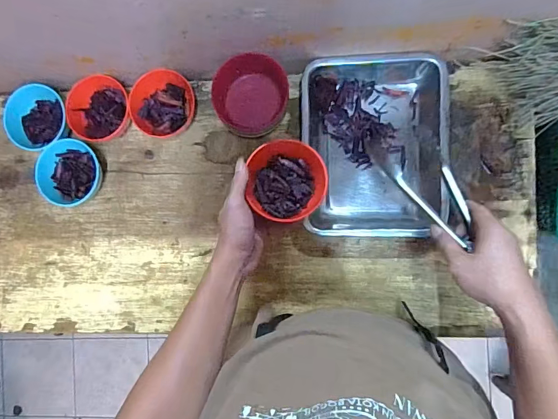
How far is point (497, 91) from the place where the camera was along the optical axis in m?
0.657

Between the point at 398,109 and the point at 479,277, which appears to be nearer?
the point at 479,277

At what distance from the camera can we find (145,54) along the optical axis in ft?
1.964

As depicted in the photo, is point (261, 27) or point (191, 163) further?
point (191, 163)

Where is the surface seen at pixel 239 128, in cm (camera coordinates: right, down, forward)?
(-6.9, -13.2, 65.1)

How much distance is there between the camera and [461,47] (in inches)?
24.51

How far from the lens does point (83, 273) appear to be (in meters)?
0.667

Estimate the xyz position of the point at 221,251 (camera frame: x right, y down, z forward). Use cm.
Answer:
(-7.2, 5.3, 47.2)

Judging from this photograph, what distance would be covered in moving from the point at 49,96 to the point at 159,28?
11.49 inches

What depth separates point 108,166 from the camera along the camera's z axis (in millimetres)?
684

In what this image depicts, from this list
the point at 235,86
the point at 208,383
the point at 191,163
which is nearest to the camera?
the point at 208,383

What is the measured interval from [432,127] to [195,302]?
0.458m

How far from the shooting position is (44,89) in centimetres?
66.7

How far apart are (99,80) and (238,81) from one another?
26.4 cm

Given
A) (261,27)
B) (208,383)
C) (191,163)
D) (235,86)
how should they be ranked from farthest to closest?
1. (191,163)
2. (235,86)
3. (261,27)
4. (208,383)

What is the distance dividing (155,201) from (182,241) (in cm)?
8.6

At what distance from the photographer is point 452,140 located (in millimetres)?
660

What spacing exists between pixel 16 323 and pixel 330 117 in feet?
2.189

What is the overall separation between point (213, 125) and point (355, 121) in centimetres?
24.1

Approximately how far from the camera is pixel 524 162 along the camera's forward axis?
65.8 cm

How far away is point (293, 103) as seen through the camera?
27.01 inches

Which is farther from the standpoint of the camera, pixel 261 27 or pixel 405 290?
pixel 405 290

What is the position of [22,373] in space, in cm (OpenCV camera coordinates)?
(-98.0, 62.5, 135.7)
